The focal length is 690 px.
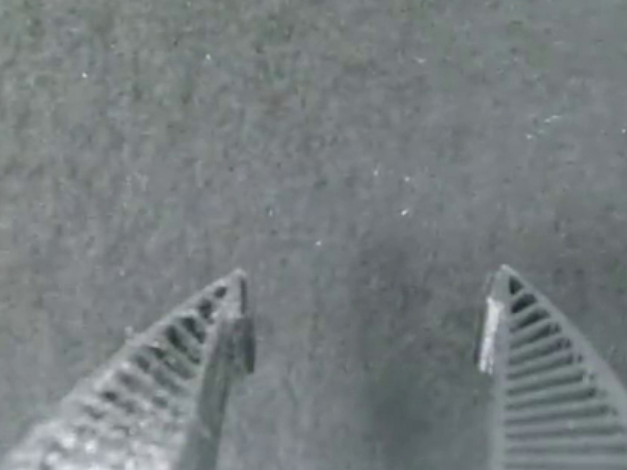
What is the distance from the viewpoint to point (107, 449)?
0.09 meters

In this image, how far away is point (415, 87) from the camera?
0.17 metres

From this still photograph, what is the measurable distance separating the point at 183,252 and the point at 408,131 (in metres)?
0.06

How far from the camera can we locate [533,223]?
0.16m

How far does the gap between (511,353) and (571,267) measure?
5.3 centimetres

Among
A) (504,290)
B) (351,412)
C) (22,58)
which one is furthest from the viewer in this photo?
(22,58)

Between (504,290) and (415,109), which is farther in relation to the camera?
(415,109)

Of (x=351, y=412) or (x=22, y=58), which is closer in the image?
(x=351, y=412)

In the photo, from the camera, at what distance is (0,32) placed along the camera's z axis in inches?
7.07

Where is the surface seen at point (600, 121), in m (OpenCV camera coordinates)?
(0.067, -0.027, 0.162)

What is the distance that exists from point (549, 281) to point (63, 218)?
0.374 ft

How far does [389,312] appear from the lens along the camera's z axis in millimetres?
156

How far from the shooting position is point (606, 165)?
15.9cm

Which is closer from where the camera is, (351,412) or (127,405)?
(127,405)

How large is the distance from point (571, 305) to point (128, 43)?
12.4cm

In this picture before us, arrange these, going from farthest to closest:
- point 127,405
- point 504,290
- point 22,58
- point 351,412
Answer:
point 22,58
point 351,412
point 504,290
point 127,405

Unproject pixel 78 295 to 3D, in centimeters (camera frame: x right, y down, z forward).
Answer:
(-5.5, 1.4, 16.3)

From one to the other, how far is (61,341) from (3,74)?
2.78 inches

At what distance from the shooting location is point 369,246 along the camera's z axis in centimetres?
15.9

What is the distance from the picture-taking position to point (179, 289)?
0.528 ft

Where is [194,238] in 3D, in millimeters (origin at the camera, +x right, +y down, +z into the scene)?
(-28, 1, 163)

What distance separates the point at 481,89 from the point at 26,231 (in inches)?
4.51

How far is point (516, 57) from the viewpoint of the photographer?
167mm
